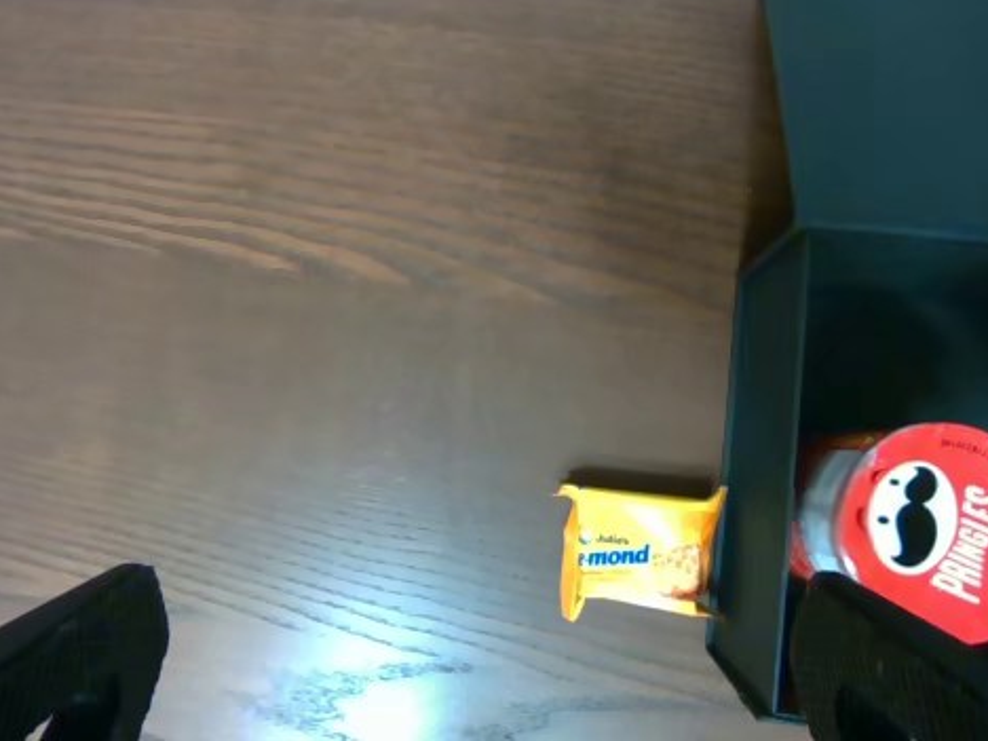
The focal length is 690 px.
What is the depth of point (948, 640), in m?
0.072
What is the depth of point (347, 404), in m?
0.351
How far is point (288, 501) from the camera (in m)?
0.348
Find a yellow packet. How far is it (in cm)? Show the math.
Location: (640, 533)
Endpoints: (564, 552), (710, 552)
Span in pixels = 710 - 564 = 146 px
Real span ~ 6.4 cm
Depth = focal length * real span / span in pixels = 690 * 6.4 / 146 = 30.2 cm
